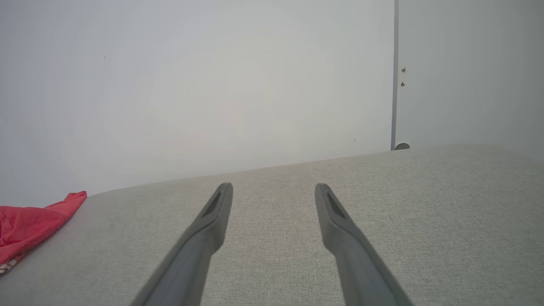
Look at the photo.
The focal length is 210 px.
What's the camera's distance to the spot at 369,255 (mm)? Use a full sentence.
The distance from the camera to the spot at 369,255 comes out to 67 mm.
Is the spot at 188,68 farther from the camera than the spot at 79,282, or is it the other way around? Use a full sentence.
In terms of distance to the camera, between the spot at 188,68 and the spot at 79,282 the larger belongs to the spot at 188,68.
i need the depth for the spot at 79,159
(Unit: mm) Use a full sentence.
The spot at 79,159 lies at roughly 753 mm from the camera.
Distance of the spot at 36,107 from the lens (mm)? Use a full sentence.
The depth of the spot at 36,107 is 674 mm.
